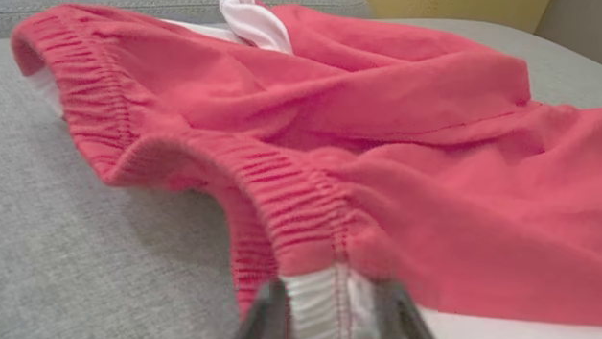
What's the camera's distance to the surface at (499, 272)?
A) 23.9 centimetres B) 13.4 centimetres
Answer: B
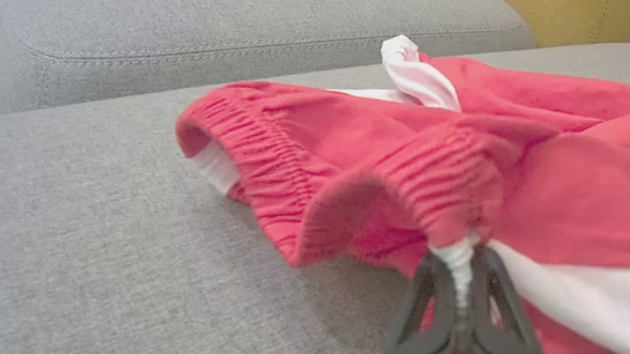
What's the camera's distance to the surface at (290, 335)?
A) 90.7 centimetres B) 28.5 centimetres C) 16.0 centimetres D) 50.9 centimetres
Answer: C
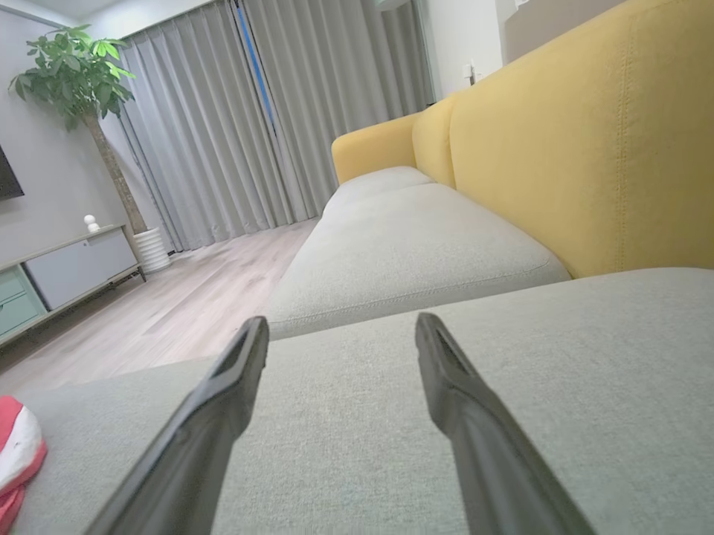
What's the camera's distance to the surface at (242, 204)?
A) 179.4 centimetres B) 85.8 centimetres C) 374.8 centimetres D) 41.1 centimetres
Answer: C
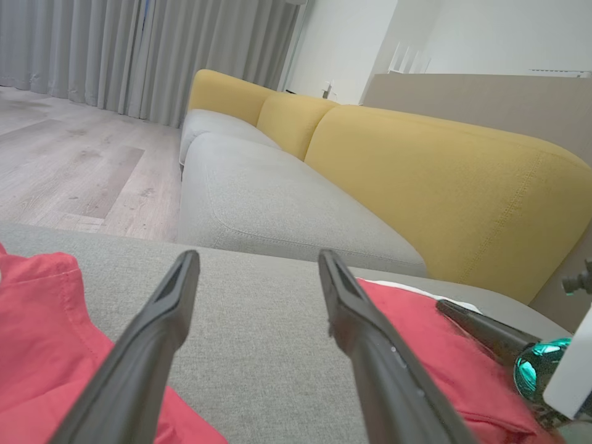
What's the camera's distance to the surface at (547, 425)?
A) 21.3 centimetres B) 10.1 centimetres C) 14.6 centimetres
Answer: A
